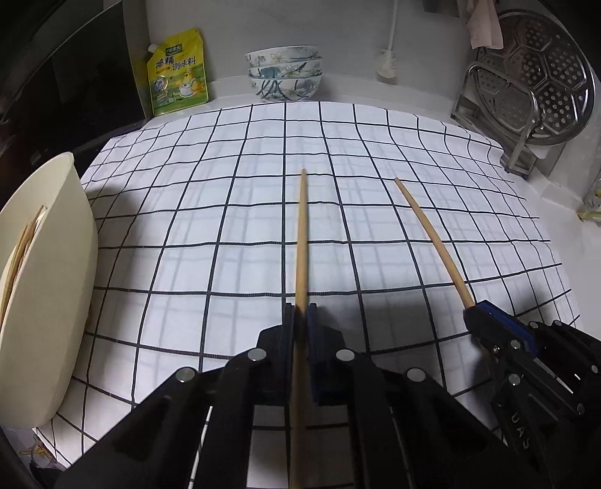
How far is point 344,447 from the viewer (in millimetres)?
85

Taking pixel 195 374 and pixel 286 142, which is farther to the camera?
pixel 286 142

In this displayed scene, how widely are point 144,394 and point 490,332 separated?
8.18 inches

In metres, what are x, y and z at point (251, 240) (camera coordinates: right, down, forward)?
(-0.035, -0.008, 0.160)

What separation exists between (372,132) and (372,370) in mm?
287

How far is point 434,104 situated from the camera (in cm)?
37.5

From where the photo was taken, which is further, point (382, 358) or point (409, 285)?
point (409, 285)

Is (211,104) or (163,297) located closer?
(163,297)

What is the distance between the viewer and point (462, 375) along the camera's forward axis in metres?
0.104

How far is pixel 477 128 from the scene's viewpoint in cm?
31.1

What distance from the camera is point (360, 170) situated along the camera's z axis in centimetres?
21.4

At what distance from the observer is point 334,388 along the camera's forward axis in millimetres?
66

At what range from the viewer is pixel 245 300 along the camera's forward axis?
134 mm

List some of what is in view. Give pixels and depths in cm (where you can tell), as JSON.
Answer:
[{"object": "wooden chopstick", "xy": [301, 233], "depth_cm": 16.2}, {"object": "perforated steamer plate", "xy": [537, 83]}, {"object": "checked cloth", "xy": [233, 211], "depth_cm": 17.7}, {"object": "cream oval tub", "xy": [49, 293]}, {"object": "yellow seasoning pouch", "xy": [177, 75], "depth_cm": 30.0}]

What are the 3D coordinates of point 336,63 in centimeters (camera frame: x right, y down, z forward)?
(7.0, -36.5, 33.1)

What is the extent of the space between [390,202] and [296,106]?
0.195 metres

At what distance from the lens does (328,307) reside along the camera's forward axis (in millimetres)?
133

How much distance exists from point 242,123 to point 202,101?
195 mm
